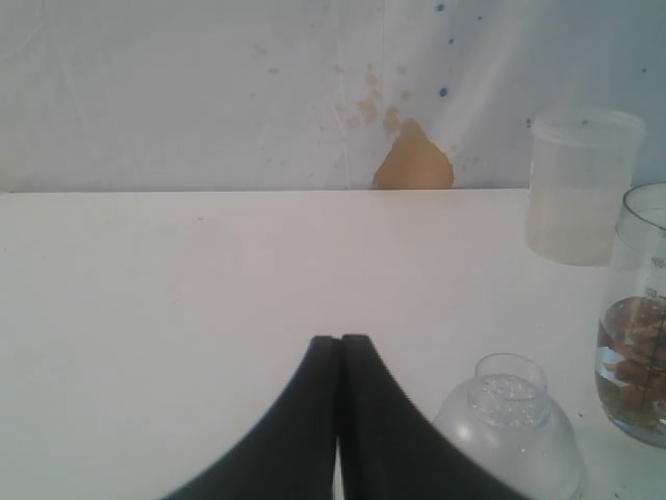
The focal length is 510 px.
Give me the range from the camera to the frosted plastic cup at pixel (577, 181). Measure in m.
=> roughly 0.483 m
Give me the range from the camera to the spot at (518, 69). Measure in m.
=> roughly 0.621 m
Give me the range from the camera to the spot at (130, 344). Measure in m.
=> roughly 0.437 m
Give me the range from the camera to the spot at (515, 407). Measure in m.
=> roughly 0.280 m
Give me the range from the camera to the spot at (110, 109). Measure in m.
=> roughly 0.688 m
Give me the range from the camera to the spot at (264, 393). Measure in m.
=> roughly 0.379 m
